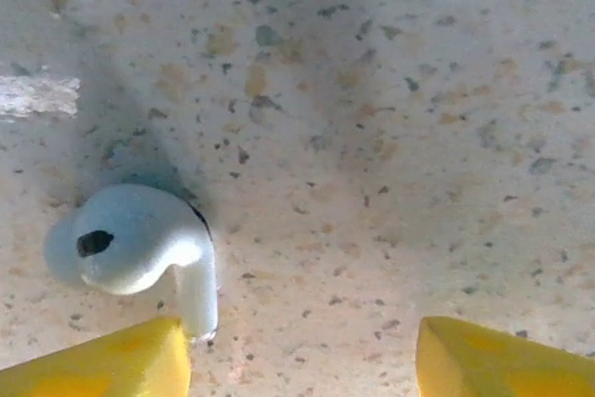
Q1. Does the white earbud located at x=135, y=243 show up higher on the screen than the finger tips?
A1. Yes

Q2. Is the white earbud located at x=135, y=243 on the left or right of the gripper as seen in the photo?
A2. Left

